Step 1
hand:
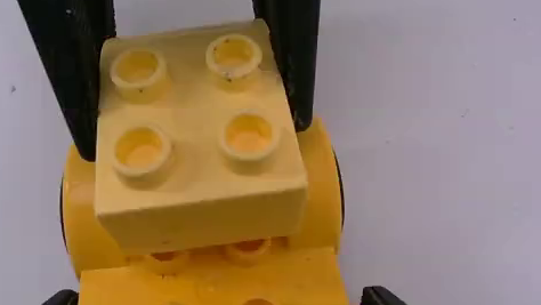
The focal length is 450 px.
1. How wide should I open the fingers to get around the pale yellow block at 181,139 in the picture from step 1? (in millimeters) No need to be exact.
32 millimeters.
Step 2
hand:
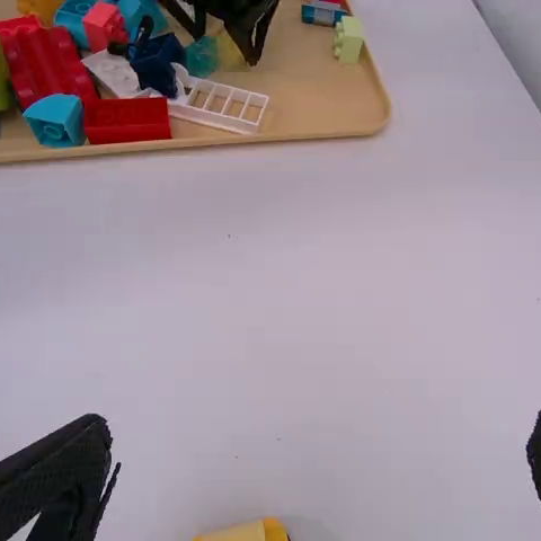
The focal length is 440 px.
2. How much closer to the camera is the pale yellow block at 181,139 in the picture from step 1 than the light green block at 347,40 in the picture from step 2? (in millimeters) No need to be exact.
361 millimeters.
